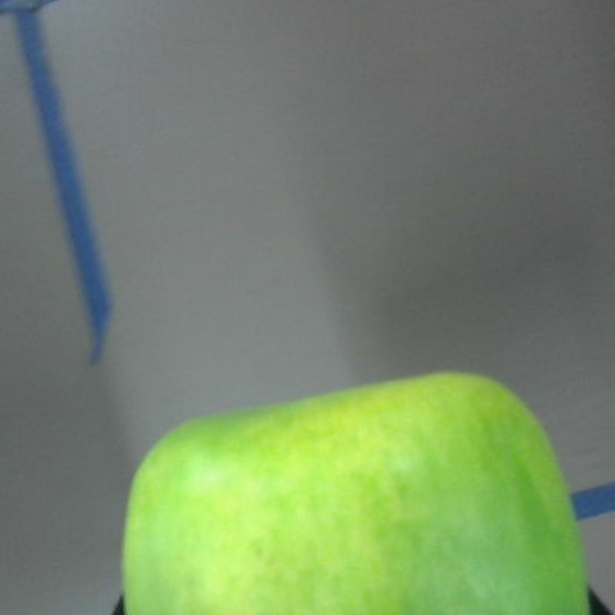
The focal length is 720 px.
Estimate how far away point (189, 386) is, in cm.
26.7
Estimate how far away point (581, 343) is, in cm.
25.6
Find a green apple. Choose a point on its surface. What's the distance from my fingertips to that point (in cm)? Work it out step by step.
Where the fingertips would meet: pixel (350, 606), depth ~ 16.0 cm
Green apple: pixel (362, 552), depth ~ 11.2 cm
Ahead = object depth - fingertip depth = 11.2 - 16.0 = -4.8 cm
Right of the fingertips ~ -0.2 cm
Down from the fingertips ~ -2.6 cm
Straight-line distance = sqrt(ahead**2 + right**2 + down**2) = sqrt((-4.8)**2 + (-0.2)**2 + (-2.6)**2) = 5.5 cm
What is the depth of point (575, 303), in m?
0.255
